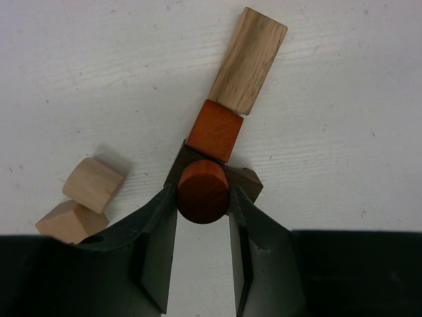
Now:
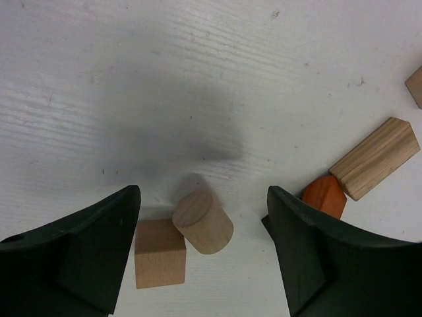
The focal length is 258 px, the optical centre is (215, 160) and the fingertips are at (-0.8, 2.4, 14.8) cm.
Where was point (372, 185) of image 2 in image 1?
[253, 90]
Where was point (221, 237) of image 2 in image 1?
[99, 191]
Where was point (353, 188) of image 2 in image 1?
[231, 102]
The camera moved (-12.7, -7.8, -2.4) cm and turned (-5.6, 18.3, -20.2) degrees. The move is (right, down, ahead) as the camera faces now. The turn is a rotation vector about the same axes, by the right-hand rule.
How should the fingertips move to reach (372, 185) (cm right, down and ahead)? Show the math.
Match in image 1: (253, 90)
Lens distortion: small
With the camera's turn undone = (253, 90) rotated by (5.6, -18.3, 20.2) degrees = (198, 67)
Parallax in x = 198 - 372 = -174 px
Pixels from centre = 198 - 215 = -17 px
Depth = (focal length × move right - pixels from centre × move ahead) / parallax = (258 × (-12.7) - (-17) × (-2.4)) / (-174) = (-3276.6 - 40.8) / (-174) = -3317.4 / (-174) = 19.1 cm
Right of the camera ≈ 11.8 cm
Down from the camera ≈ 1.8 cm
Offset = (right, down, depth) - fingertips = (11.8, 1.8, 19.1) - (-0.8, 2.4, 14.8) = (12.6, -0.6, 4.3) cm
Between the fingers? no
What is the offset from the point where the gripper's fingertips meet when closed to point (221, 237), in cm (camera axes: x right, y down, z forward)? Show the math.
Match in image 1: (99, 191)
Lens distortion: small
With the camera's turn undone = (99, 191) rotated by (5.6, -18.3, 20.2) degrees = (-20, 102)
Parallax in x = -20 - 221 = -241 px
Pixels from centre = -20 - 215 = -235 px
Depth = (focal length × move right - pixels from centre × move ahead) / parallax = (258 × (-12.7) - (-235) × (-2.4)) / (-241) = (-3276.6 - 564) / (-241) = -3840.6 / (-241) = 15.9 cm
Right of the camera = (x - centre x) × depth / focal length = (221 - 215) × 15.9 / 258 = 0.4 cm
Down from the camera = (y - centre y) × depth / focal length = (237 - 160) × 15.9 / 258 = 4.7 cm
Offset = (right, down, depth) - fingertips = (0.4, 4.7, 15.9) - (-0.8, 2.4, 14.8) = (1.2, 2.3, 1.1) cm
Between the fingers? no
